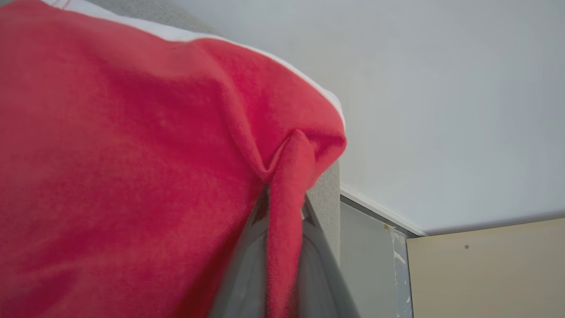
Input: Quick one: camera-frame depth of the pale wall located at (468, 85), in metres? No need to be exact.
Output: ~0.34 metres
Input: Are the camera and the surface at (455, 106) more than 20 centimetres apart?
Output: Yes
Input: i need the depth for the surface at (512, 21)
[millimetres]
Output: ~272 millimetres
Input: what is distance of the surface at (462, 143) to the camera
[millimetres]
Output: ~429 millimetres
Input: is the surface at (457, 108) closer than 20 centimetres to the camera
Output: No
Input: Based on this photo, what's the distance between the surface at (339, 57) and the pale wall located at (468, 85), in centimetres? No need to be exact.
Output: ~19 centimetres
